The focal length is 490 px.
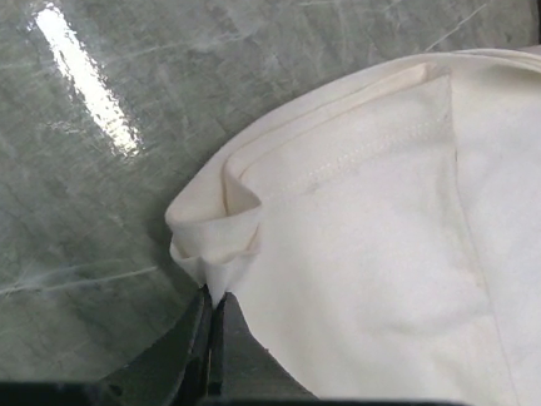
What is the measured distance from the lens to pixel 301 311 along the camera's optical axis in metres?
0.187

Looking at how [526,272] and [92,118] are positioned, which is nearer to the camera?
[92,118]

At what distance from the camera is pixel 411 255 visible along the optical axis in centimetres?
20.5

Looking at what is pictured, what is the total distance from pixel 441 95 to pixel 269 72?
7.1cm

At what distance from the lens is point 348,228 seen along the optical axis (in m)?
0.193

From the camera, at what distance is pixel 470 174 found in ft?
0.703

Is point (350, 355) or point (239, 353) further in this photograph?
point (350, 355)

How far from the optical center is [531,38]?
22.7 centimetres

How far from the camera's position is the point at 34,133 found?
0.145 metres

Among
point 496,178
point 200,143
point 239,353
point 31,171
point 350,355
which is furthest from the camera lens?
point 496,178

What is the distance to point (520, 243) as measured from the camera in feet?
0.765

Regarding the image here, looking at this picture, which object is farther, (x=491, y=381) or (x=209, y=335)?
(x=491, y=381)

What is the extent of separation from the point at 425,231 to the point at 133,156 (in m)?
0.122

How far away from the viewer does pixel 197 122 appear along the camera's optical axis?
0.547 ft

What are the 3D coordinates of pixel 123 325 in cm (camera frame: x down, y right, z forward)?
(4.1, -5.0, 16.1)

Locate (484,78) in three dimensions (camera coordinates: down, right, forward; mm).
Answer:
(-50, 86, 208)

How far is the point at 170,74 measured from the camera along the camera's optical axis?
162mm

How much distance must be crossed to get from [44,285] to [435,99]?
0.159 meters

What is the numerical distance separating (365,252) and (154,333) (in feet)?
0.286

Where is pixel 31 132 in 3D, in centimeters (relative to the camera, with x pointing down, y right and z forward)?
(-2.1, -7.2, 14.5)

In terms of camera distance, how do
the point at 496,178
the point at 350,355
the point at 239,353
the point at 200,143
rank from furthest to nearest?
the point at 496,178 > the point at 350,355 > the point at 200,143 > the point at 239,353

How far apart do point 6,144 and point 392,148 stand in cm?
13.7
